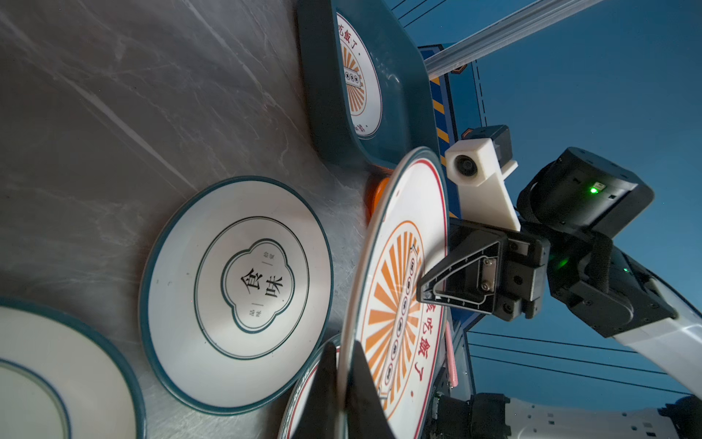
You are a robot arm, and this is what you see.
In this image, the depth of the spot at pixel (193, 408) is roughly 0.166 m.
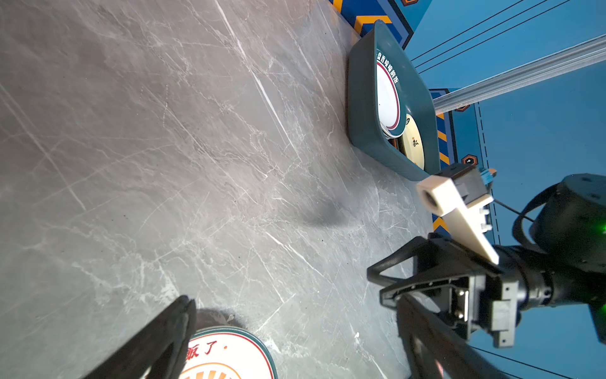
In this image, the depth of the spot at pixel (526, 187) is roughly 0.618 m.
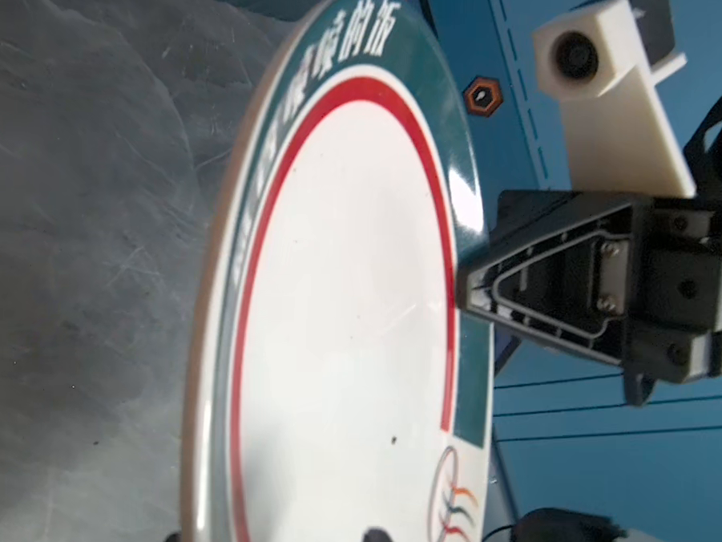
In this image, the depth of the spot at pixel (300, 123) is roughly 0.101 m.
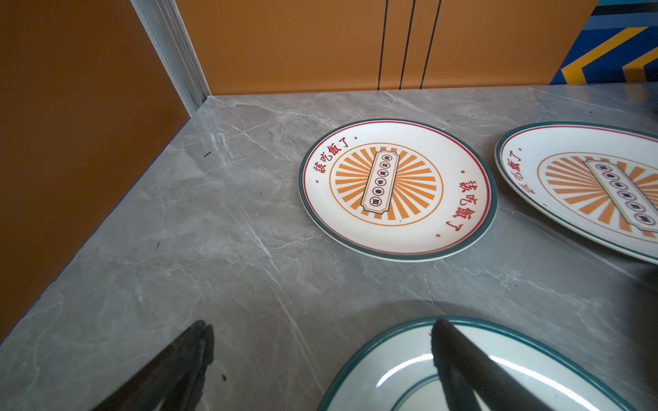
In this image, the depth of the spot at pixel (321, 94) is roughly 0.382 m.
